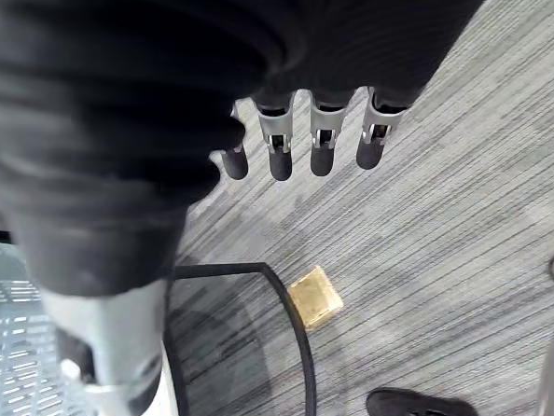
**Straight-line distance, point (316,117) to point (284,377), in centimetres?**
67.5 cm.

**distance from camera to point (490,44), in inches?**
22.2 in.

